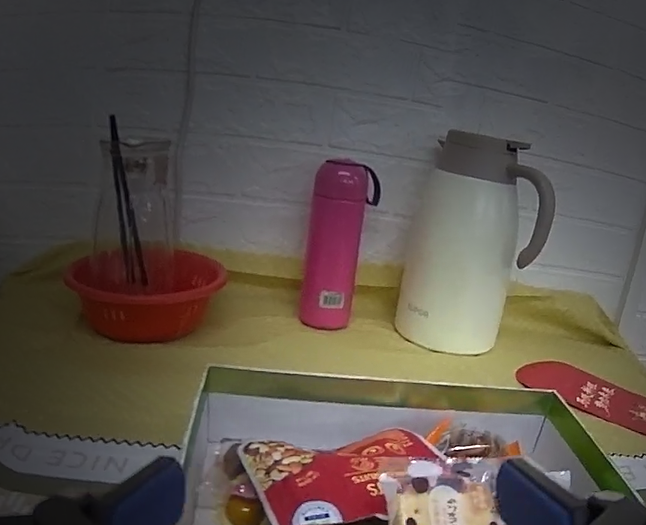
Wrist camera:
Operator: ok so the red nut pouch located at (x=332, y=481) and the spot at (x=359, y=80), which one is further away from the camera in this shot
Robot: spot at (x=359, y=80)
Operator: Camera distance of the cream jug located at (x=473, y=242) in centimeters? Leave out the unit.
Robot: 61.9
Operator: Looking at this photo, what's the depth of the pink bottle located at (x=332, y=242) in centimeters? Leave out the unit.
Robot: 64.8
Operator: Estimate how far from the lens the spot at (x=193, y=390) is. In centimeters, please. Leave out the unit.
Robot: 49.1
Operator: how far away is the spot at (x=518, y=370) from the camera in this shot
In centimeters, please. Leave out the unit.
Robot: 61.9
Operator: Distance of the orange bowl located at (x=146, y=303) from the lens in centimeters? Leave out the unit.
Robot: 52.9
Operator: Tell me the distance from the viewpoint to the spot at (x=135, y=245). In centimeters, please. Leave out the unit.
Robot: 57.1
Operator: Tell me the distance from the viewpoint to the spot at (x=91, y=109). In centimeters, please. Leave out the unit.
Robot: 64.9
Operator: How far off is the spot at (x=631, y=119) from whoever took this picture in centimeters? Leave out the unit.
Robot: 70.8
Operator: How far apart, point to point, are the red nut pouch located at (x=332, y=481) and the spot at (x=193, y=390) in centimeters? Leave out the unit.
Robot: 22.3
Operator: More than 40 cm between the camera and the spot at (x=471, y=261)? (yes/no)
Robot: yes
